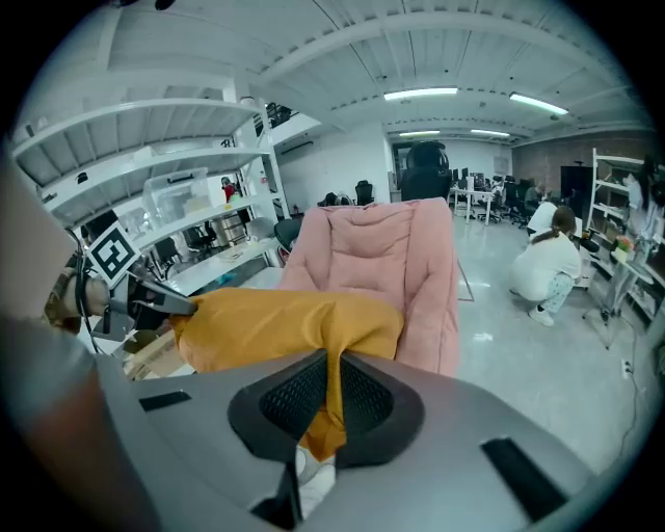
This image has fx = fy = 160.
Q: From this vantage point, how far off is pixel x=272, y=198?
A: Approximately 130cm.
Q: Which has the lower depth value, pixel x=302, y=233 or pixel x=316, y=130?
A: Pixel x=302, y=233.
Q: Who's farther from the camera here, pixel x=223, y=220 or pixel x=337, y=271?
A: Pixel x=223, y=220.
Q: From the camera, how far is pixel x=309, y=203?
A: Approximately 520cm.
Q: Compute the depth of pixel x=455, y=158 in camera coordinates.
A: Approximately 343cm.
